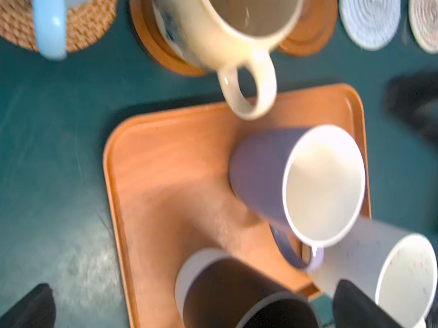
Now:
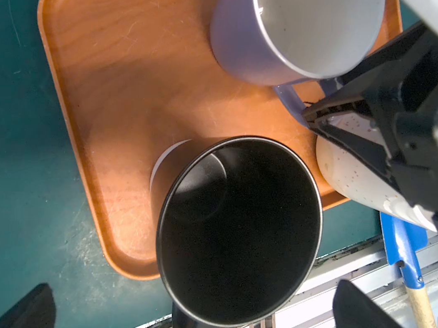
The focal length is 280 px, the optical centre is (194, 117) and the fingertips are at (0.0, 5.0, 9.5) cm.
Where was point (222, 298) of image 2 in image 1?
out of view
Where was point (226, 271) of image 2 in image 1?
out of view
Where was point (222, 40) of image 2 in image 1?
[242, 179]
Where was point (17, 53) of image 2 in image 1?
[78, 181]
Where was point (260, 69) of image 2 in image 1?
[269, 215]
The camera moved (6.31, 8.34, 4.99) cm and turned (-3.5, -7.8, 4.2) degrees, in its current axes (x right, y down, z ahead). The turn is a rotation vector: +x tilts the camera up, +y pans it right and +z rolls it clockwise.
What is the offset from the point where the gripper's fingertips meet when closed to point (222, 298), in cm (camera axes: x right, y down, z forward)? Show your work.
Same point in image 1: out of view, so can't triangulate
Depth ≈ 14.4 cm
Right of the camera ≈ 1.4 cm
Down from the camera ≈ 8.7 cm
From the fingertips = (right, down, depth) − fingertips = (1.4, 8.7, 14.4) − (0.0, 5.0, 9.5) = (1.4, 3.7, 4.9) cm
Would the fingertips close on that exact spot? no
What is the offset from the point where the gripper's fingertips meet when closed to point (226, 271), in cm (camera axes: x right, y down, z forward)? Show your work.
Same point in image 1: out of view, so can't triangulate
Depth ≈ 16.5 cm
Right of the camera ≈ 1.9 cm
Down from the camera ≈ 8.5 cm
From the fingertips = (right, down, depth) − fingertips = (1.9, 8.5, 16.5) − (0.0, 5.0, 9.5) = (1.9, 3.5, 7.0) cm
Would the fingertips close on that exact spot? no
